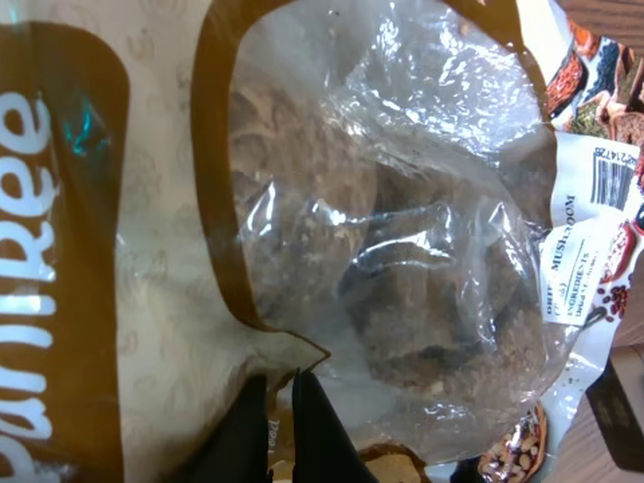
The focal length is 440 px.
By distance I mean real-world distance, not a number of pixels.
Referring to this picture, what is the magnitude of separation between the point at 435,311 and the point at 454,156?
0.038 m

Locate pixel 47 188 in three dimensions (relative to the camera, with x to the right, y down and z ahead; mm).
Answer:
(-41, -8, 61)

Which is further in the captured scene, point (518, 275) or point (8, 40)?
point (518, 275)

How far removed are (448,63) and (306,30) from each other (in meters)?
0.038

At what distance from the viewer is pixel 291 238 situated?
8.8cm

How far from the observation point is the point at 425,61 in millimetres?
104

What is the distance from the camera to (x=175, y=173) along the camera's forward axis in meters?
0.073

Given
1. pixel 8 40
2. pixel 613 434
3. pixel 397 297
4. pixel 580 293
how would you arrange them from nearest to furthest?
pixel 8 40 → pixel 397 297 → pixel 580 293 → pixel 613 434

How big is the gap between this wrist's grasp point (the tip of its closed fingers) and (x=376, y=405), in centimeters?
2.6

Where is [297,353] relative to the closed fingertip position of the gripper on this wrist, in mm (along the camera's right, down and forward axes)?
(4, -9, 1)

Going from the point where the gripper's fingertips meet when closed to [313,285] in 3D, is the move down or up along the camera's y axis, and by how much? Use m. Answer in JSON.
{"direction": "up", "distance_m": 0.025}

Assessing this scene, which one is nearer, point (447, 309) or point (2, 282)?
point (2, 282)

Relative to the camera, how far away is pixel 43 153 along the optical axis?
0.061m

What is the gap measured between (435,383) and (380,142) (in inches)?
2.37

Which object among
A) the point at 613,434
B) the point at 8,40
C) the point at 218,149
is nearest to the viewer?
the point at 8,40

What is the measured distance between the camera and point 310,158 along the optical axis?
90mm

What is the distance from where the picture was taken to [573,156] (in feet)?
0.390

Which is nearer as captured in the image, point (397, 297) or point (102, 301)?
point (102, 301)

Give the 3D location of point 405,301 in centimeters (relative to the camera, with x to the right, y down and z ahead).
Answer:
(1.9, 1.4, 10.3)

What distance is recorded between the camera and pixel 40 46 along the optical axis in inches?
2.33

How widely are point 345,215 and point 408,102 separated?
1.30 inches

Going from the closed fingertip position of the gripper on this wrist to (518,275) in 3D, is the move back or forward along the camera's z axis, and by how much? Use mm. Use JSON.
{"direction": "forward", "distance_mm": 20}

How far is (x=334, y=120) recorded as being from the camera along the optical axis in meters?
0.094

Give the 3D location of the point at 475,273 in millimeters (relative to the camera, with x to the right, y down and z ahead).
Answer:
(37, 8, 109)

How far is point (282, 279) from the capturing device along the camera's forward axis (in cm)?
8.9

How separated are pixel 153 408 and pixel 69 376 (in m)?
0.015

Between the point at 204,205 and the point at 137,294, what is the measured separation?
20 millimetres
